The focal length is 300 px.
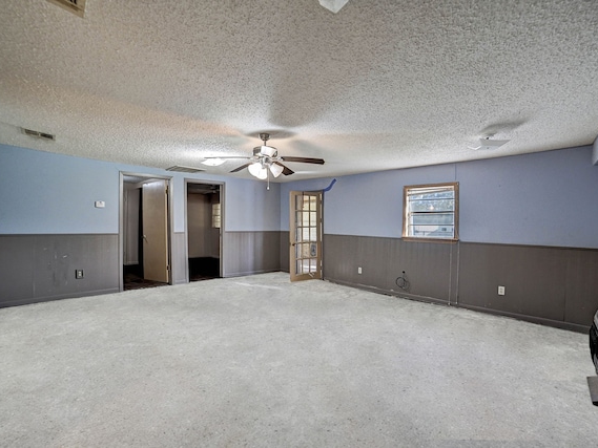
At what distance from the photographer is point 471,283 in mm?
4527

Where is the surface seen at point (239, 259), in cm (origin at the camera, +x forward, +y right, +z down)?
(694, -142, 84)

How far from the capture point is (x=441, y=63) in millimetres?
1861

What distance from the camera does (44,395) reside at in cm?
207

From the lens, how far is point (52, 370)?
7.88ft

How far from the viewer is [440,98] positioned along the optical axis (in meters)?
2.38

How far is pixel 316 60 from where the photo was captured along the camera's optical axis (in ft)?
5.96

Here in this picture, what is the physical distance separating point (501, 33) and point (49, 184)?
5.71 metres

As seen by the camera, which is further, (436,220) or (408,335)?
(436,220)

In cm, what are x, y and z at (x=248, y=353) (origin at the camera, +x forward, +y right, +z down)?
(281, -48, 124)

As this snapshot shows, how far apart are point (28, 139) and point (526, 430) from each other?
5.74m

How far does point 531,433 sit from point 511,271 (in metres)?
2.87

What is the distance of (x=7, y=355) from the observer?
8.69ft

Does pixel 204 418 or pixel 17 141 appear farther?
pixel 17 141

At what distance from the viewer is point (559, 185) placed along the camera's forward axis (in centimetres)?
384

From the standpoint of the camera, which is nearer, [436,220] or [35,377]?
[35,377]

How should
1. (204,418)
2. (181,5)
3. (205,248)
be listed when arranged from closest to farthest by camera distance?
(181,5)
(204,418)
(205,248)

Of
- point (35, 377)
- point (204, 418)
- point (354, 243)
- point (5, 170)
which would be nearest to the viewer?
point (204, 418)

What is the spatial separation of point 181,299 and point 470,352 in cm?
398

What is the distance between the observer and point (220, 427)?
1.80 metres

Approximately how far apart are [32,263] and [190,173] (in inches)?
117

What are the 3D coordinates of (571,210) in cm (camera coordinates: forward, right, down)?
(377, 337, -17)

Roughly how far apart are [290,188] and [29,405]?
19.9ft
